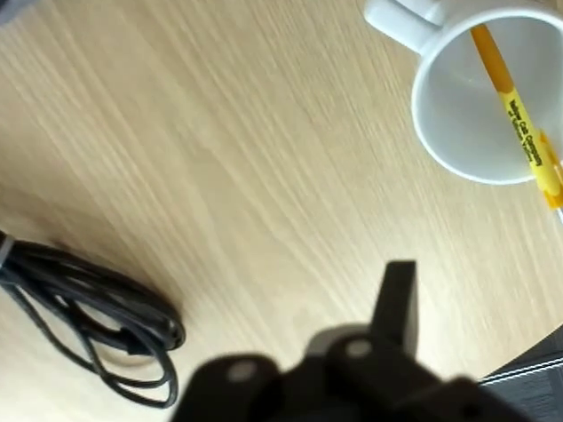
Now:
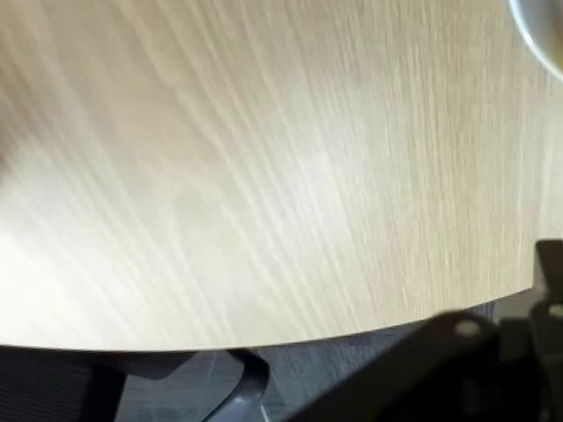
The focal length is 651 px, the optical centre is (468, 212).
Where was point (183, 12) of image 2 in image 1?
[283, 195]
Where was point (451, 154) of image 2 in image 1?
[461, 241]
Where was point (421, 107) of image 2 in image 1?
[433, 216]
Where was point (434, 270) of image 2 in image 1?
[477, 331]
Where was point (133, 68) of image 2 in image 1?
[259, 235]
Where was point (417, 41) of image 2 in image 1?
[418, 176]
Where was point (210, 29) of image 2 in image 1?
[300, 201]
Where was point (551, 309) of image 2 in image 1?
on the gripper
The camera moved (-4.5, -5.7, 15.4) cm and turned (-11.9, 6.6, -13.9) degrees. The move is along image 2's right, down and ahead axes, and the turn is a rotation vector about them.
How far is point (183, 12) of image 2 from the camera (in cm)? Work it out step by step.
Match in image 1: (283, 195)
Lens distortion: small
With the camera's turn undone = (283, 195) rotated by (11.9, -6.6, 13.9) degrees = (219, -3)
Shift in x = 219 - 183 = 36 px
Pixels from centre = 219 - 468 = -249 px
Depth = (focal length * move right - pixels from centre * move ahead) / shift = (651 * (-4.5) - (-249) * 15.4) / 36 = (-2929.5 - (-3834.6)) / 36 = 905.1 / 36 = 25.1 cm
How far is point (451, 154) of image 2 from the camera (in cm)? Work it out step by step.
Match in image 1: (461, 241)
Lens distortion: small
With the camera's turn undone = (461, 241) rotated by (11.9, -6.6, 13.9) degrees = (395, 94)
Shift in y = 94 - 154 = -60 px
Pixels from centre = 94 - 212 = -118 px
Depth = (focal length * move down - pixels from centre * move ahead) / shift = (651 * (-5.7) - (-118) * 15.4) / (-60) = (-3710.7 - (-1817.2)) / (-60) = -1893.5 / (-60) = 31.6 cm
